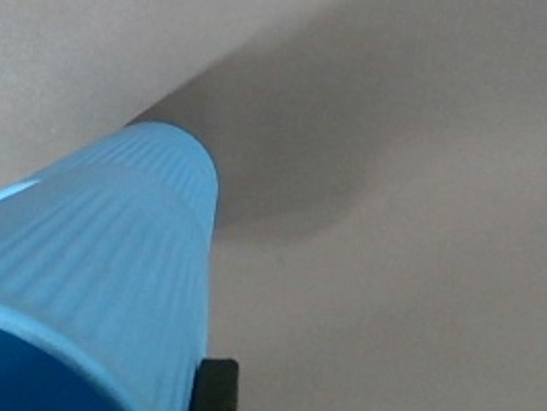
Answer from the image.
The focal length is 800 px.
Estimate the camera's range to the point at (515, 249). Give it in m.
The point at (515, 249) has a depth from the camera of 0.346 meters.
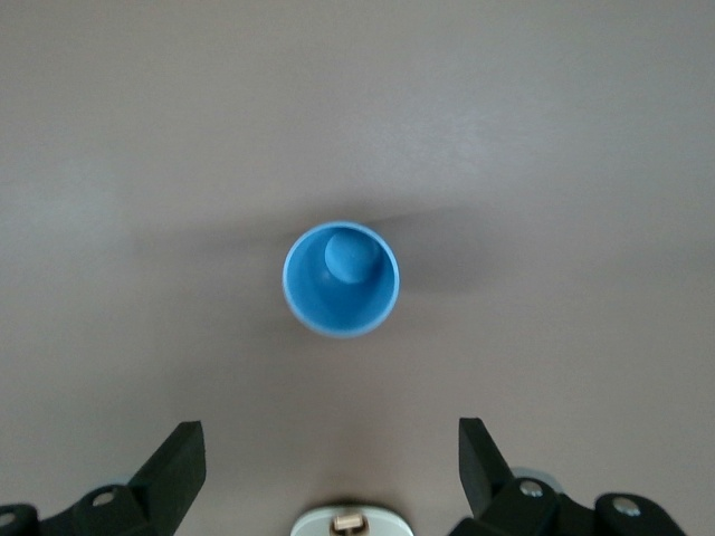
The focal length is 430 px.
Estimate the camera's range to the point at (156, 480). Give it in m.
The point at (156, 480) has a depth from the camera of 0.115 meters.
